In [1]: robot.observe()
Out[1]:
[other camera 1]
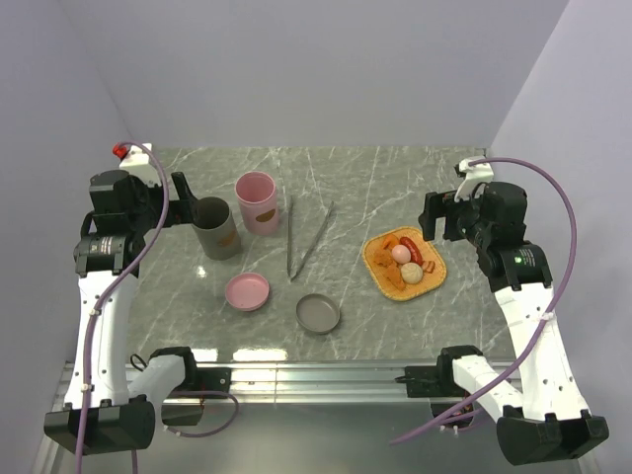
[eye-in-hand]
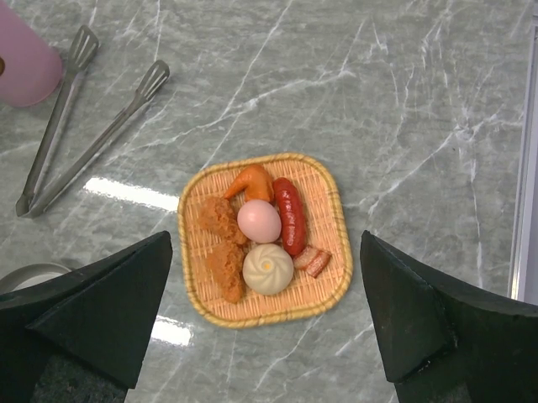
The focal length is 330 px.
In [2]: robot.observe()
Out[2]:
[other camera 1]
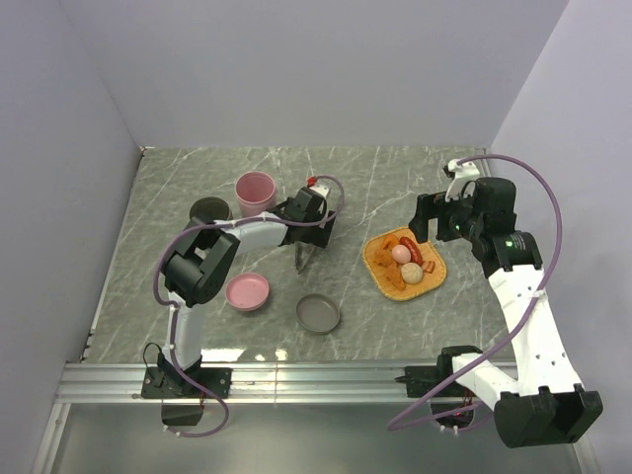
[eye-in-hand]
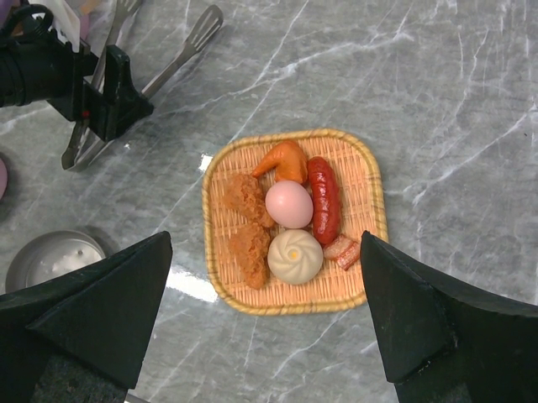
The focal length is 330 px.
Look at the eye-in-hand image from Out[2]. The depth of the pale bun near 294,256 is 33.8 cm.
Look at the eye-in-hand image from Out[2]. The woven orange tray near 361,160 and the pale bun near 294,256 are 12.9 cm apart.
